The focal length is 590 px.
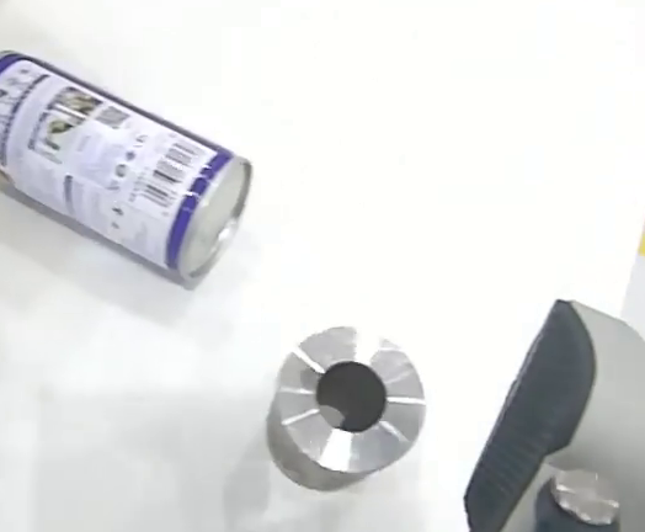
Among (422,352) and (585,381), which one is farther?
(422,352)

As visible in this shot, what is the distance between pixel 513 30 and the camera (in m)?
0.288

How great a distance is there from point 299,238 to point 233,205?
3.1cm

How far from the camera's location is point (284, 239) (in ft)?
0.736

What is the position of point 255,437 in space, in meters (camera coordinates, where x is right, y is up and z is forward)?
(-0.023, -0.058, 0.192)

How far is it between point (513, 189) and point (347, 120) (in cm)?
7.3

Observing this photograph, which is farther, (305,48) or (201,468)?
(305,48)

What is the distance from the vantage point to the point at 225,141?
239 millimetres

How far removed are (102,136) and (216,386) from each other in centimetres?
9.0

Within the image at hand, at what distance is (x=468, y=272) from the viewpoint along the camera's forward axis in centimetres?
22.9

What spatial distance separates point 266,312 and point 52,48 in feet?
0.499

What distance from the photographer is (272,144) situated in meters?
0.242

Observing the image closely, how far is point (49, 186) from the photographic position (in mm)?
187

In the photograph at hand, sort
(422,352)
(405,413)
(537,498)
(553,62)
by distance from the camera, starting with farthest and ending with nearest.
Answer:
(553,62) → (422,352) → (405,413) → (537,498)

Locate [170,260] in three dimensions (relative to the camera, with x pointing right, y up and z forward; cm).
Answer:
(-4.9, 0.0, 18.6)

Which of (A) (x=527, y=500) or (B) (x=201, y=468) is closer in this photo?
(A) (x=527, y=500)

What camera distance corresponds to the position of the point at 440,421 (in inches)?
8.02

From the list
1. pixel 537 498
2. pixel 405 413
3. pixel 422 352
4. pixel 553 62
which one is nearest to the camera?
pixel 537 498

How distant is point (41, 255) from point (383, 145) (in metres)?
0.141

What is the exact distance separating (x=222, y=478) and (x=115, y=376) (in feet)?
0.162

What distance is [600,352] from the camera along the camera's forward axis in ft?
0.297

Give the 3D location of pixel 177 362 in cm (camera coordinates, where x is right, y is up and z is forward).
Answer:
(-5.0, -3.5, 19.9)

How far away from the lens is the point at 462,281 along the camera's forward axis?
0.747 feet
